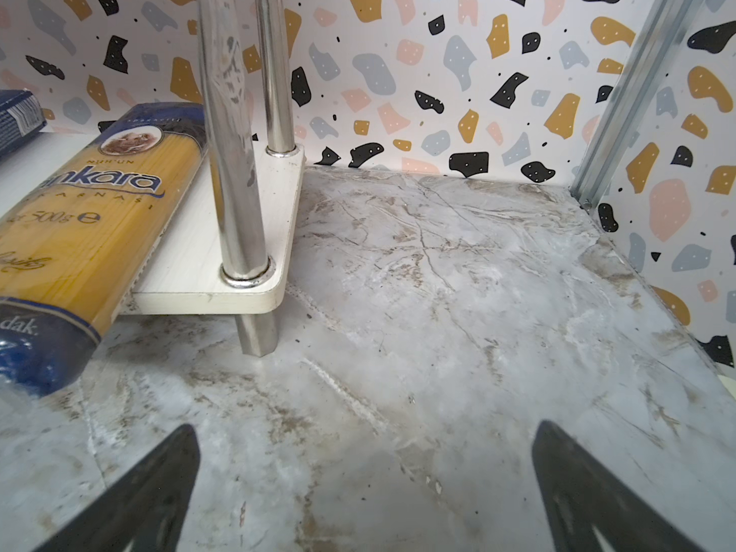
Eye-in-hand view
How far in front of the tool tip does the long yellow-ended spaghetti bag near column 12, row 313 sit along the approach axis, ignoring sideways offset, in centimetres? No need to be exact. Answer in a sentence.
The forward offset of the long yellow-ended spaghetti bag near column 12, row 313 from the gripper's fingertips along the tool axis is 4 cm.

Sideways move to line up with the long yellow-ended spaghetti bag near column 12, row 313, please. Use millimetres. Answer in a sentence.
With respect to the gripper tips, the lateral displacement of the long yellow-ended spaghetti bag near column 12, row 313 is 136 mm left.

